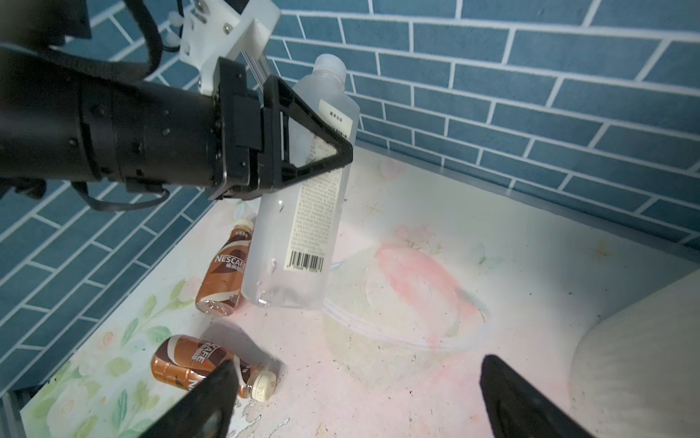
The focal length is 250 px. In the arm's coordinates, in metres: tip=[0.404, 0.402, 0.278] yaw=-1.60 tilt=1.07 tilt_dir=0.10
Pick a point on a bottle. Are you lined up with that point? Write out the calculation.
Bottle: at (288, 269)
Spot straight below the gripper: (399, 393)
Error right in the image: about -0.064 m
Error up in the image: about 0.066 m
Image right, in the arm's axes = (cos(yaw), sin(yaw)) = (cos(-1.60), sin(-1.60)) = (-0.029, -1.000)
Image up, in the arm's axes = (-sin(yaw), cos(yaw)) = (1.000, -0.029)
Move = error right * image right + error up * image up = -0.064 * (-0.029, -1.000) + 0.066 * (1.000, -0.029) = (0.068, 0.062) m
Target = tip + move = (0.404, 0.402) + (0.068, 0.062) = (0.472, 0.464) m
Distance to move = sqrt(0.068^2 + 0.062^2) = 0.092 m
Lined up (within 0.02 m)? 0.092 >= 0.02, so no
